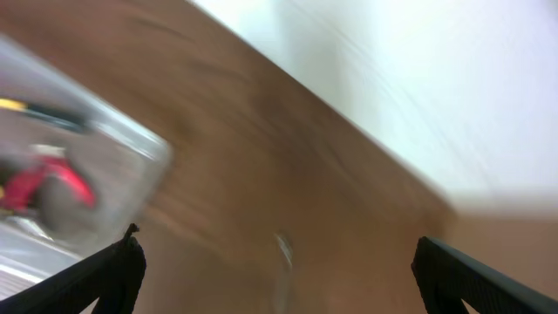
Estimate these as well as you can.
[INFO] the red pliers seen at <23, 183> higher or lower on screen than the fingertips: Higher.
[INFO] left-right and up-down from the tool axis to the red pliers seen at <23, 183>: Left: 32.1 cm; down: 10.8 cm.
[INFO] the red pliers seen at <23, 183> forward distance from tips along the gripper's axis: 23.3 cm.
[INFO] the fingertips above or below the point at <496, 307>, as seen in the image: Above.
